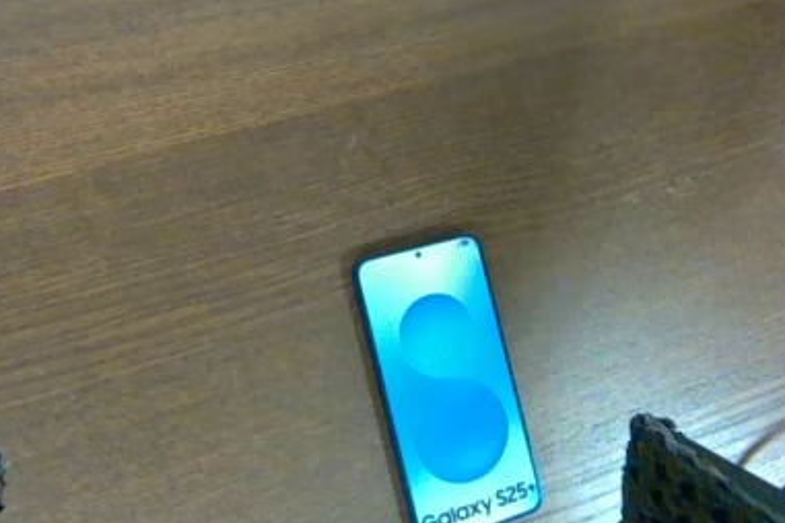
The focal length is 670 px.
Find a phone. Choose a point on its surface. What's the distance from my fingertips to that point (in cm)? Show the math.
Where the fingertips would meet: at (314, 456), depth ≈ 9.5 cm
Phone: at (472, 486), depth ≈ 36.0 cm
Forward = object depth - fingertip depth = 36.0 - 9.5 = 26.5 cm
Right of the fingertips ≈ 8.3 cm
Down from the fingertips ≈ 11.1 cm
Distance = sqrt(forward^2 + right^2 + down^2) = sqrt(26.5^2 + 8.3^2 + 11.1^2) = 29.9 cm
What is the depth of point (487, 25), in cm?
40.7
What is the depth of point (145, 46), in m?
0.356
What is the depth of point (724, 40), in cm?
45.0
